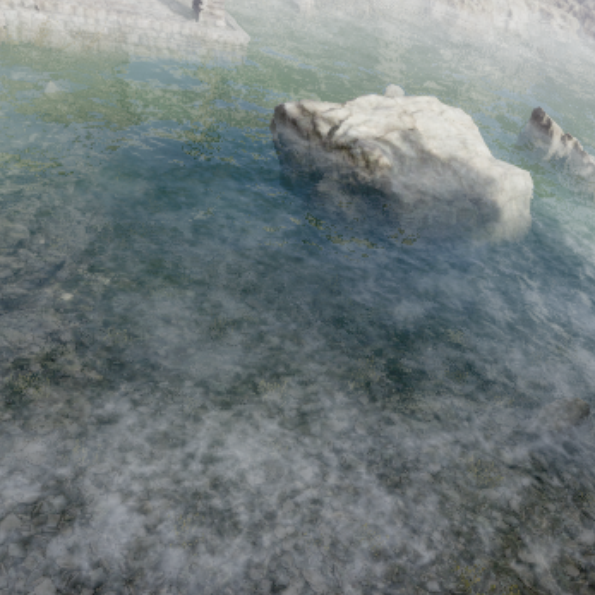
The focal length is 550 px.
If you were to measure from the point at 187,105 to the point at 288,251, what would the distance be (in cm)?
607

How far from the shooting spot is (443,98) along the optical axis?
1984 cm

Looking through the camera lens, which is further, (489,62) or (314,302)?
(489,62)

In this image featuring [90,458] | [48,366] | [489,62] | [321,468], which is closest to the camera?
[90,458]

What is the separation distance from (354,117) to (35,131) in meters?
7.05

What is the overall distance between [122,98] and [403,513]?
12024 mm

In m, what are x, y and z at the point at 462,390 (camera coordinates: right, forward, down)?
(2.69, 8.88, 1.53)

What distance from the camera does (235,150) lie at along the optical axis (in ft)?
44.7

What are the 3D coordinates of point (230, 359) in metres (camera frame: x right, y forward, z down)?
(-1.01, 8.32, 0.96)

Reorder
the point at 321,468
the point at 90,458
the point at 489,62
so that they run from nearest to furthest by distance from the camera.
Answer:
the point at 90,458, the point at 321,468, the point at 489,62

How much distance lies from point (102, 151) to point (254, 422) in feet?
25.1

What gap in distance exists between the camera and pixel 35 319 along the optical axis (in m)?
8.05

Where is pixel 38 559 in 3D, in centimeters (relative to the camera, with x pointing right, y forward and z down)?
(-255, 530, 259)

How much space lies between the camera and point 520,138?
1680 cm

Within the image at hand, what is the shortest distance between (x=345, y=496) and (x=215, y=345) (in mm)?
3124

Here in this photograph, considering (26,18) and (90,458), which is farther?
(26,18)

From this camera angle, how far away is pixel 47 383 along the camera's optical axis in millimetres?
7154

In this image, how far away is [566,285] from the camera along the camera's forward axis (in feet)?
42.3

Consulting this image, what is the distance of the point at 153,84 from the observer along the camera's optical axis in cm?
1492

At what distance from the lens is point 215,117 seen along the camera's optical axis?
14546 mm

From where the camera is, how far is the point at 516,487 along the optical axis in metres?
7.29

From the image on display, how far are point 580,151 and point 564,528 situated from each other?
12368 millimetres
